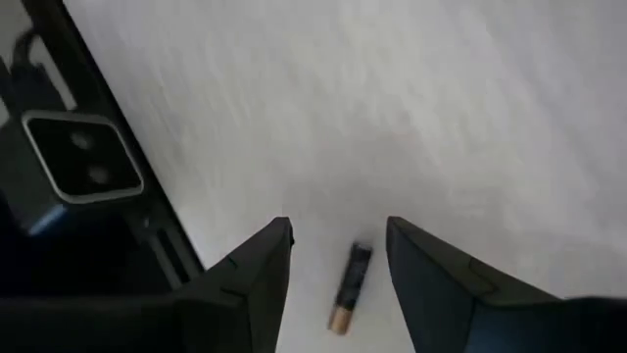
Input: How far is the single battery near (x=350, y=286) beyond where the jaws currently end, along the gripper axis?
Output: Around 2.8 centimetres.
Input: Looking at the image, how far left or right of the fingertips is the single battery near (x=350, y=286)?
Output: Right by 0.8 centimetres.
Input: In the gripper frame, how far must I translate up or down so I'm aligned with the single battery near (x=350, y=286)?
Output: Down by 4.7 centimetres.
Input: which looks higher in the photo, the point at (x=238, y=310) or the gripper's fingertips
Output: The gripper's fingertips.
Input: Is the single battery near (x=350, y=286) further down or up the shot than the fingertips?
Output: Down.
